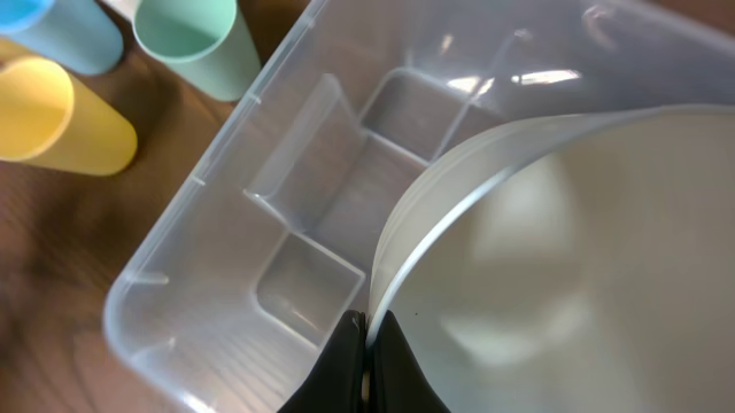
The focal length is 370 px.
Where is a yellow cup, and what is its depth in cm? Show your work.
Position in the image: (64, 133)
Edge pixels: (59, 168), (72, 77)
Apparent size = √((72 − 59)² + (168 − 77)²) = 92 px
Actual size ≈ 6.8 cm
Distance from the camera = focal length × actual size / apparent size = 370 × 6.8 / 92 = 27.3 cm
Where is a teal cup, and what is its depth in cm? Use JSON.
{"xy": [192, 33], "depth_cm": 30.7}
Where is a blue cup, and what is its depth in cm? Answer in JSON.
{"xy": [64, 29], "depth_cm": 29.1}
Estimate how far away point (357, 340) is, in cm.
7.6
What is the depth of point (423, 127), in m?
0.32
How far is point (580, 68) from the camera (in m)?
0.30
